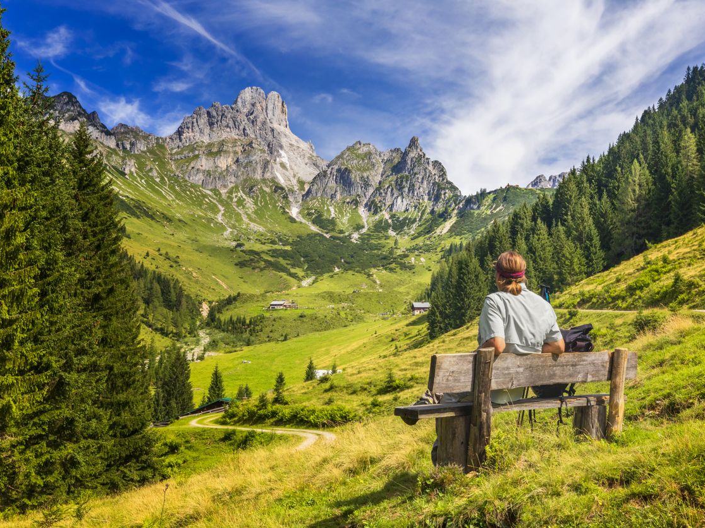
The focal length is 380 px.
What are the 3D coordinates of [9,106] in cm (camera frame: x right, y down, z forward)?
(-1170, -539, 1306)

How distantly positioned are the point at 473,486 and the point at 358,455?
554cm

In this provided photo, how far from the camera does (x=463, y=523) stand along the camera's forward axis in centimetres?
444

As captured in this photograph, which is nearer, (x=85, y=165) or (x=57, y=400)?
(x=57, y=400)

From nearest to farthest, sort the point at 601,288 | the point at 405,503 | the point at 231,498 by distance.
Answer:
1. the point at 405,503
2. the point at 231,498
3. the point at 601,288

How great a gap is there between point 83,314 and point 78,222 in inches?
179

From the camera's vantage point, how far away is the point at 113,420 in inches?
807

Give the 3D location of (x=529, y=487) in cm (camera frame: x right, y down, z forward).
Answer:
(209, 265, 447)

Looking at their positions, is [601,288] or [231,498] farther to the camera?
[601,288]

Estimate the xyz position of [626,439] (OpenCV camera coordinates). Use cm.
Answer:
(445, 286, 614)

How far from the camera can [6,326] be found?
12.6 metres

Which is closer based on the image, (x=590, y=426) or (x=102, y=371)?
(x=590, y=426)

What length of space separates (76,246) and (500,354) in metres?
21.0

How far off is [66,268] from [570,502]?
1899 cm

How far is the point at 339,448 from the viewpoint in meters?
11.7

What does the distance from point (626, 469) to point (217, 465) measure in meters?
14.6

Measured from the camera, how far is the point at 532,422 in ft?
22.1

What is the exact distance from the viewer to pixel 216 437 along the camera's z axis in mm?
40120

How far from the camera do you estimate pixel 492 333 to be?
5164 millimetres

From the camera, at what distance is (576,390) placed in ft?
49.8

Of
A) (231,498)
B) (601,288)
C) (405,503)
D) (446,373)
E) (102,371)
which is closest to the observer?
(446,373)

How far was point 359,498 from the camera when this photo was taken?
23.7ft

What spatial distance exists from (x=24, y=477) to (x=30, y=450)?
105 cm
